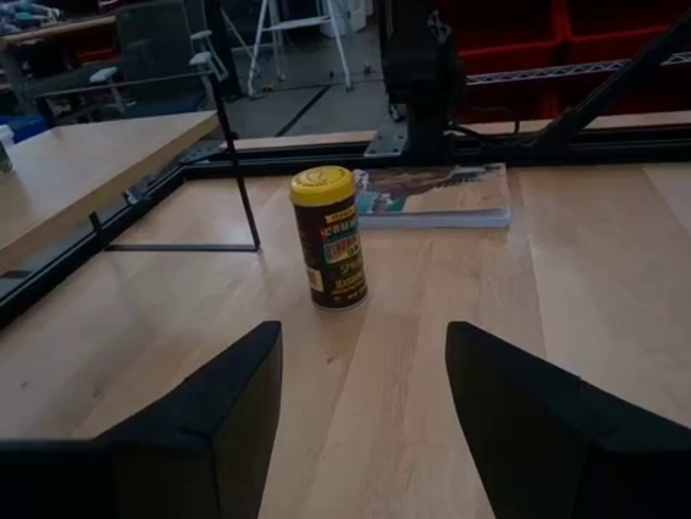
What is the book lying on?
The wooden table
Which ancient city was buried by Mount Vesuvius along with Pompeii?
Herculaneum was also buried when Mount Vesuvius erupted in AD 79.
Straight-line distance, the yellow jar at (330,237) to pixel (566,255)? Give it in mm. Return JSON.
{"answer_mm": 210}
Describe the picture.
A robot gripper faces a wooden table holding a dark seasoning container and a book, with a chair, a step ladder and bins in the background.
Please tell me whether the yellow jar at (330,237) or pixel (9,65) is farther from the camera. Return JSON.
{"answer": "pixel (9,65)"}
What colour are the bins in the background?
Red
